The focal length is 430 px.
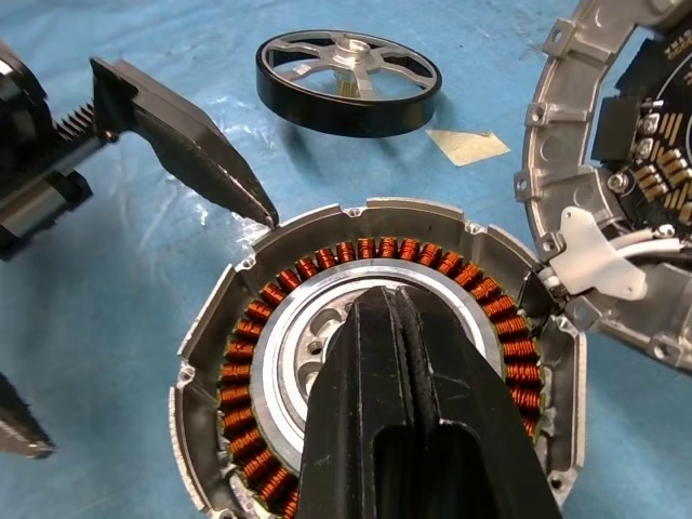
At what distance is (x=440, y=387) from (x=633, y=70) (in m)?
0.081

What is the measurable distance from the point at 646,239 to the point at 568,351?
0.095 feet

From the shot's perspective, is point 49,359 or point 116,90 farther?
point 49,359

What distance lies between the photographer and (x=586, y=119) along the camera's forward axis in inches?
3.68

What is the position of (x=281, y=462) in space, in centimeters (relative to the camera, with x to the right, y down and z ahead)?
(-1.4, 4.4, 9.4)

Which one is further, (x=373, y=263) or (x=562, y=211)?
(x=373, y=263)

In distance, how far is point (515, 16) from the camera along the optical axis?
0.246m

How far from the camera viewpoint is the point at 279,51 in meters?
0.195

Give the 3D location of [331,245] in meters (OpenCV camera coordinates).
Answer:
(-0.003, -0.005, 0.130)

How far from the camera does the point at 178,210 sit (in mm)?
188

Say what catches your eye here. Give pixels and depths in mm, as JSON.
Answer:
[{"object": "spoked rotor", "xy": [347, 82], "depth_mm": 188}, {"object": "motor housing", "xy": [288, 360], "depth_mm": 106}]

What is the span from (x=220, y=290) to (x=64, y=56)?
0.295m

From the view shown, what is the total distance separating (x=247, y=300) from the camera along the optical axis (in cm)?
12.3

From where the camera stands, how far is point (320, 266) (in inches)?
4.91

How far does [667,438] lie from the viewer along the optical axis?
11.2 cm

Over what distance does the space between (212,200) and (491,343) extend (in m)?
0.095

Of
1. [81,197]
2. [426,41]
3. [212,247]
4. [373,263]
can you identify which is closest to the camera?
[373,263]

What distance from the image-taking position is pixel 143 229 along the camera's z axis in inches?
7.30
